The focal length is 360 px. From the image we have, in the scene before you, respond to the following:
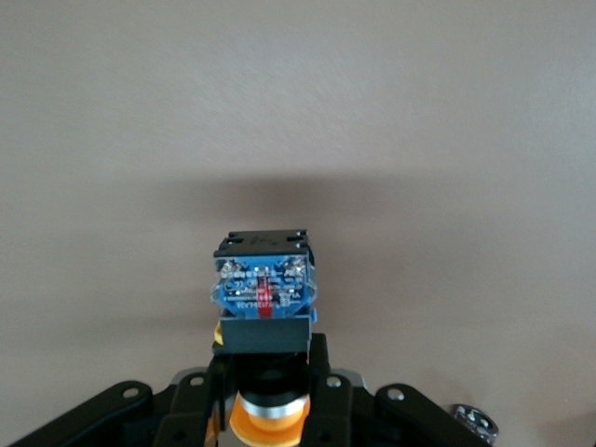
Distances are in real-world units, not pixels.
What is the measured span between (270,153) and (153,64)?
0.088 m

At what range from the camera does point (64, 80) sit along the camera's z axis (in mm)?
216

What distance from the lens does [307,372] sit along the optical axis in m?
0.142

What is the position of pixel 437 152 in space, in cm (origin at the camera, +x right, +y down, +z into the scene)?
(9.0, -4.8, 23.6)

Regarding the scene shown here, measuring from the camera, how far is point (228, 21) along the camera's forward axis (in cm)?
21.3

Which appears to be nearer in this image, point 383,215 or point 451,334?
point 383,215

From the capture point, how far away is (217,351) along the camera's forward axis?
13.9 cm

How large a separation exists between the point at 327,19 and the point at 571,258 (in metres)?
0.235

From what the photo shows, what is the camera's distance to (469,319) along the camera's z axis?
0.861ft

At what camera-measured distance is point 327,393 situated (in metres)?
0.111

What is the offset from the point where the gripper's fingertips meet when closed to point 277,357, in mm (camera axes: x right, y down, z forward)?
(2, -10, -29)

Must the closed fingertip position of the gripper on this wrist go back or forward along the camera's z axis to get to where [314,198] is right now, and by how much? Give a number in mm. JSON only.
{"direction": "forward", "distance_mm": 74}

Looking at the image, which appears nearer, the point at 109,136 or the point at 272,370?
the point at 272,370

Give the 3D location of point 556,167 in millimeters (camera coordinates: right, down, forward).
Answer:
(173, -39, 242)

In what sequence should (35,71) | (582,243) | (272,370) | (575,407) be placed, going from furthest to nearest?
(575,407) → (582,243) → (35,71) → (272,370)

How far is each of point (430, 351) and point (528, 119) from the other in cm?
17.4

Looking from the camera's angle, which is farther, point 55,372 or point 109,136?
point 55,372

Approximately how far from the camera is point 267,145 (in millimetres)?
230

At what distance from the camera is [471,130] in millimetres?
234

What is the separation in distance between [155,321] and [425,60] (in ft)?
0.816

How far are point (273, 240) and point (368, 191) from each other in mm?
118

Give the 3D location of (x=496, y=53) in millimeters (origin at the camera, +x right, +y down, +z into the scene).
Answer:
(123, -108, 224)

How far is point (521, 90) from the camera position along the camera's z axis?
0.754ft

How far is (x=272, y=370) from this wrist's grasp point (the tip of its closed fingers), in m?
0.030

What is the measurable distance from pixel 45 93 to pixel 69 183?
55mm

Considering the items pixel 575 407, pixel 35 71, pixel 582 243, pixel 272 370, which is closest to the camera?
pixel 272 370

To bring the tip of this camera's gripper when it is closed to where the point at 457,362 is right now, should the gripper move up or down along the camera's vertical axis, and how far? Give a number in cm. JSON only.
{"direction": "down", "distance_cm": 4.4}
